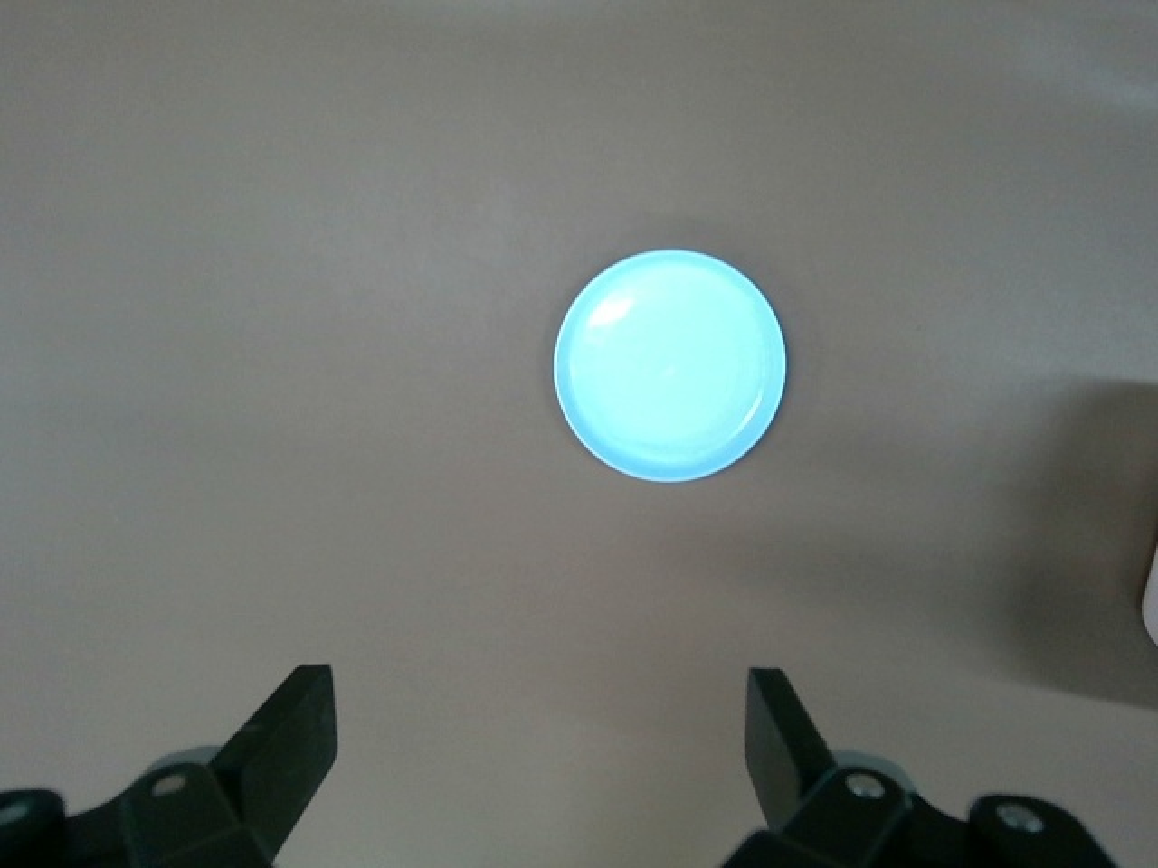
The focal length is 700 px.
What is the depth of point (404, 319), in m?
0.607
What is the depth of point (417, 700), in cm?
65.2
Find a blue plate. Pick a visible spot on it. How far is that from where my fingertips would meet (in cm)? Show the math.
Where the fingertips would meet: pixel (540, 706), depth ~ 16.4 cm
Blue plate: pixel (670, 367), depth ~ 57.8 cm
Forward = object depth - fingertip depth = 57.8 - 16.4 = 41.4 cm
Right of the fingertips ~ 8.1 cm
Down from the fingertips ~ -12.3 cm
Distance = sqrt(forward**2 + right**2 + down**2) = sqrt(41.4**2 + 8.1**2 + (-12.3)**2) = 43.9 cm
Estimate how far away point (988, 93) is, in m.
0.527
